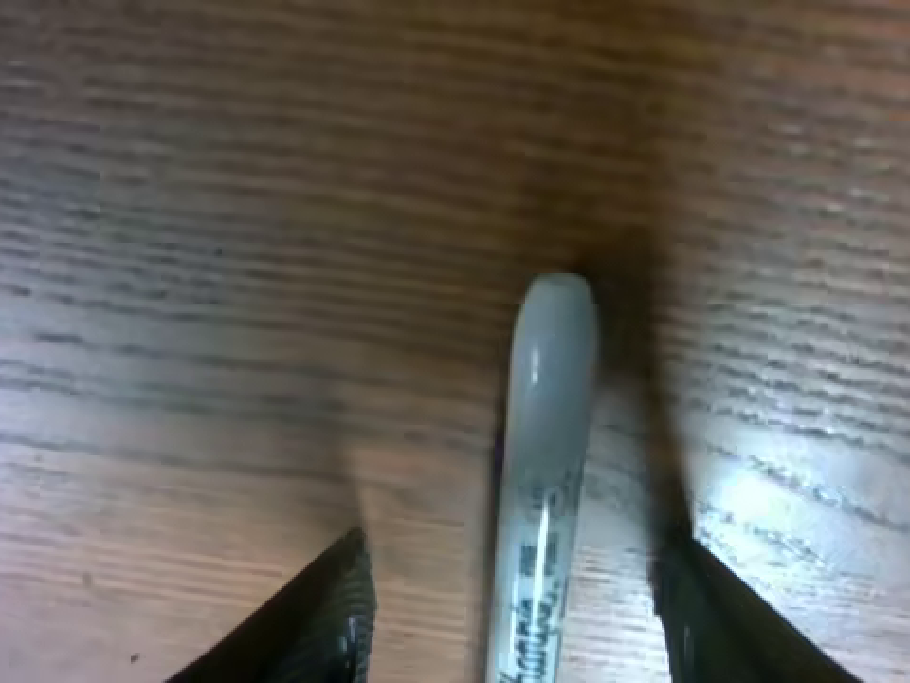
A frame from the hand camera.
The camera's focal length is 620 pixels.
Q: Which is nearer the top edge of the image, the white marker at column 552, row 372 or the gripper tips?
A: The white marker at column 552, row 372
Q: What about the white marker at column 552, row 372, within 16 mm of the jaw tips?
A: No
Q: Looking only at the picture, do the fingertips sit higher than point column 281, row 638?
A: Yes
